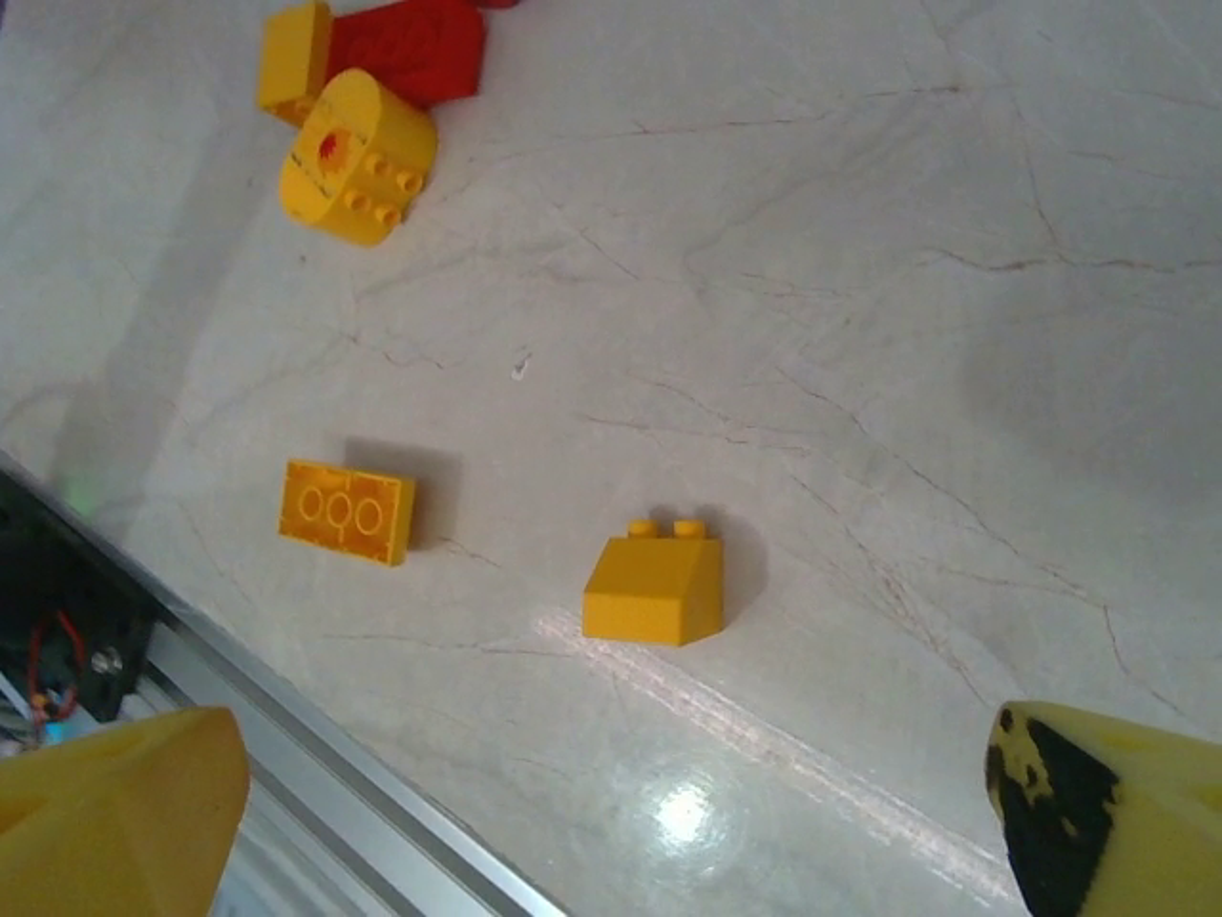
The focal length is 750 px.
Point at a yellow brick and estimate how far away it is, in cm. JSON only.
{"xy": [294, 33], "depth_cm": 30.1}
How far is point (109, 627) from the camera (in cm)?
37.8
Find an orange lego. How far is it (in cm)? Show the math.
Location: (346, 511)
Endpoints: (338, 552), (353, 471)
Size in pixels = sqrt((353 - 338)^2 + (552 - 471)^2) = 82 px
True size ≈ 3.1 cm
Depth = focal length * true size / size in pixels = 750 * 3.1 / 82 = 28.4 cm
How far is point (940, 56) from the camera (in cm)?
20.9
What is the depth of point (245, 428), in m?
0.35
